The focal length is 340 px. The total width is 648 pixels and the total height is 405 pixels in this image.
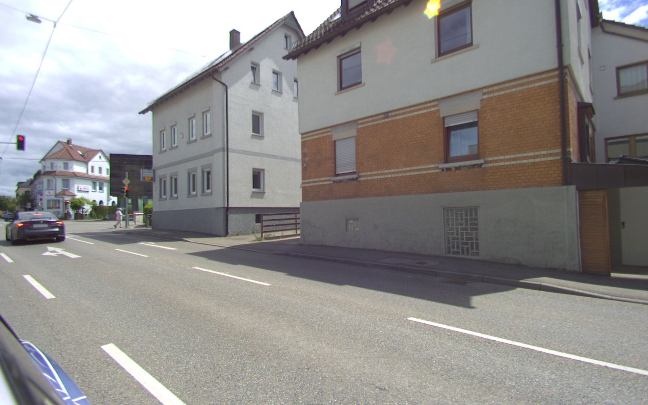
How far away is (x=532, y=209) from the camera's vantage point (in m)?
7.94

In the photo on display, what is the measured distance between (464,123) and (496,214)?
2710 millimetres

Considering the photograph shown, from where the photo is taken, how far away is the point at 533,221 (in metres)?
7.95

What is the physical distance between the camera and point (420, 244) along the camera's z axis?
32.3 feet

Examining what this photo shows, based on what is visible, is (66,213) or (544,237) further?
(66,213)

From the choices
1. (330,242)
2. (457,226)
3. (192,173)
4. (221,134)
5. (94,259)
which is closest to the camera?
(457,226)

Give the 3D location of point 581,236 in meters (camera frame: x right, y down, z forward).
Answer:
(5.77, 0.74, 7.40)

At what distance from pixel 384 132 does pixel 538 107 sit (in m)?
4.20

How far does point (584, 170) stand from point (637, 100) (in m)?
9.24

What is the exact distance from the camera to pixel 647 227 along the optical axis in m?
8.21

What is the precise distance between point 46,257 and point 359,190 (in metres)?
10.3

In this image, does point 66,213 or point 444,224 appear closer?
point 444,224

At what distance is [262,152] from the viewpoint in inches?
748

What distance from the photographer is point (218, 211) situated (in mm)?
17357

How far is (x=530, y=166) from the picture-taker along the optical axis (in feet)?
26.5

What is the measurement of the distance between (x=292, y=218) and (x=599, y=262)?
15.4 m

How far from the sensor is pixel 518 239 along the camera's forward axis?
8149 mm

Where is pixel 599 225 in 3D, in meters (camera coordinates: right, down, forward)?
(6.04, 0.51, 7.24)

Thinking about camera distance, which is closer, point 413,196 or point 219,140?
point 413,196

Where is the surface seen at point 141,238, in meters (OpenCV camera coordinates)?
(-9.15, 1.87, 17.38)

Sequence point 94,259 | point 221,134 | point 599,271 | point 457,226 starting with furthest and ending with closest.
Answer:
point 221,134 → point 94,259 → point 457,226 → point 599,271

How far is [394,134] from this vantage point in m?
10.6

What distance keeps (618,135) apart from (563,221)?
9.33 metres
